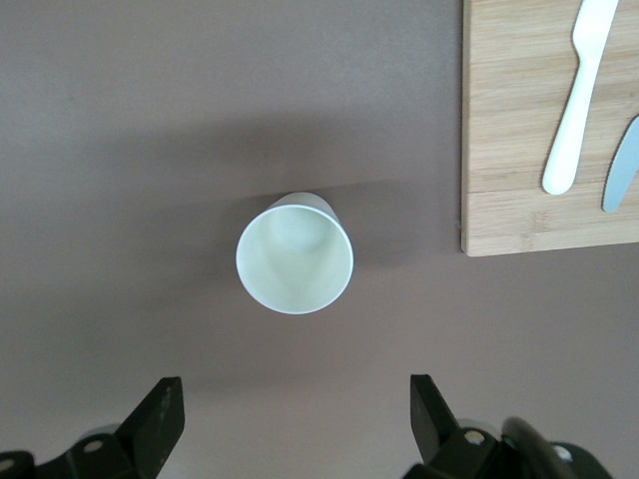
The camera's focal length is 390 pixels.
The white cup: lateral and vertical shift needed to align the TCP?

Left 0.010m, up 0.027m

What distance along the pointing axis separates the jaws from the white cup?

About 0.157m

